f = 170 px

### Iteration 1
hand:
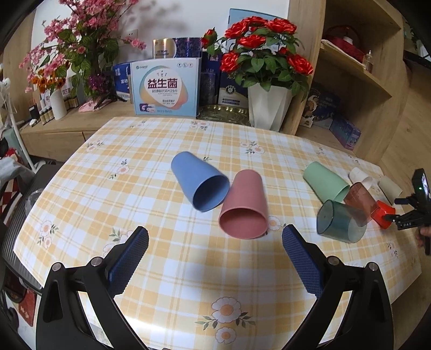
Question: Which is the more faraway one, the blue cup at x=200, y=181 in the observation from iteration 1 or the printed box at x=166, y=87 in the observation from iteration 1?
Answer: printed box


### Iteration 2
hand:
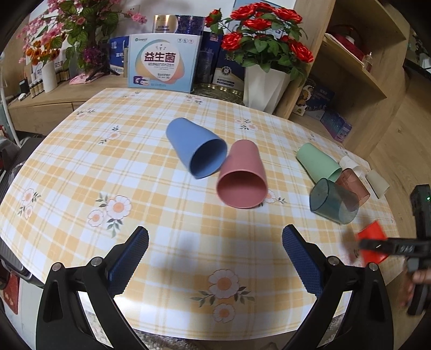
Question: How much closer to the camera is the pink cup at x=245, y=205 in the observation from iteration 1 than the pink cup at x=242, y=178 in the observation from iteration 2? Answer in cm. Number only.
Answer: 6.6


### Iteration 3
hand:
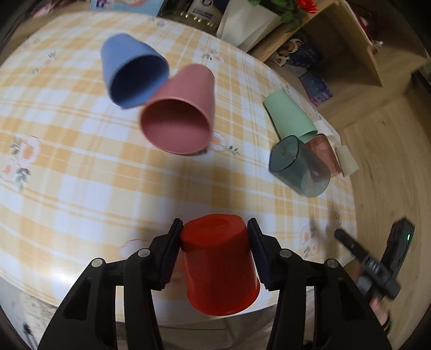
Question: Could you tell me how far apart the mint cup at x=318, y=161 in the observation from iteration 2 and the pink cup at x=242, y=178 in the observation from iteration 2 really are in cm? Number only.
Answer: 18.3


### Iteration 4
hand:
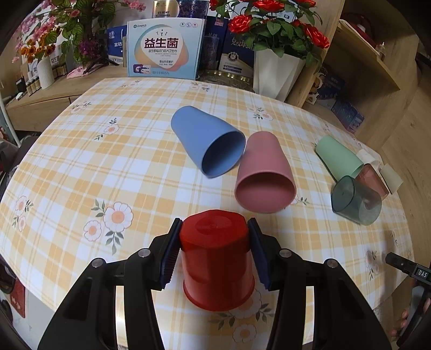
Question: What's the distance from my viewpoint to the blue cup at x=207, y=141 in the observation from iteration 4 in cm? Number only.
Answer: 17.7

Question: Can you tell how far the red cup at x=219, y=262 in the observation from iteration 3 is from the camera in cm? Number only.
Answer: 8.8

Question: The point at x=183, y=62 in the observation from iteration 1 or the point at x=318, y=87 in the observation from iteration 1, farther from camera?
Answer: point at x=318, y=87 in the observation from iteration 1

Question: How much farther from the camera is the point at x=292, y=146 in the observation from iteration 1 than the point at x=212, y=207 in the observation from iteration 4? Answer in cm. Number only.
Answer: 27.5

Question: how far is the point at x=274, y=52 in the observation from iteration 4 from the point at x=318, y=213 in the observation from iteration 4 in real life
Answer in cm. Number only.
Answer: 42.0

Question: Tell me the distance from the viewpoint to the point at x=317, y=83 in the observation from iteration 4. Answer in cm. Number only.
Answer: 53.5

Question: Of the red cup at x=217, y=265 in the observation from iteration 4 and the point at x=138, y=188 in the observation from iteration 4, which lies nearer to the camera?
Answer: red cup at x=217, y=265 in the observation from iteration 4

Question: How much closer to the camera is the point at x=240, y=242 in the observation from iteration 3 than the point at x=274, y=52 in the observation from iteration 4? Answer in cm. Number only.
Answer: 24.3

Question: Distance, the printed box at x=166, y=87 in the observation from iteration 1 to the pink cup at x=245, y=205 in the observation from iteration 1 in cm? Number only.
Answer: 54.4

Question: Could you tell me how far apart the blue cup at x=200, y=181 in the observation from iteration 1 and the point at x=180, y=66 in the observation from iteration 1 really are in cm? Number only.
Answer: 47.5

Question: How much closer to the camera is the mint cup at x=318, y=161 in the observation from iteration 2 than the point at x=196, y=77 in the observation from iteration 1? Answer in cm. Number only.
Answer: 19.8

